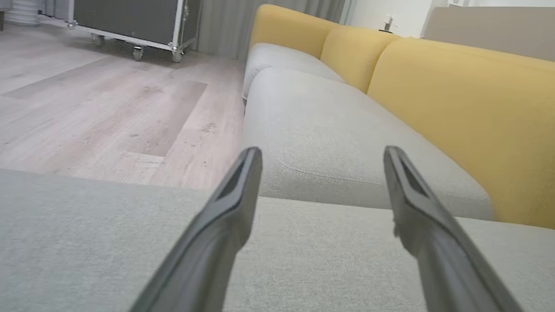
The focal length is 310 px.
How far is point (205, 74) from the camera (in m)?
2.49
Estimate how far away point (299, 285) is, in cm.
26.0
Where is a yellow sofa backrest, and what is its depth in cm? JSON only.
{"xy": [548, 128], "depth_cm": 69.0}
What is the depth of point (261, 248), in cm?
29.6
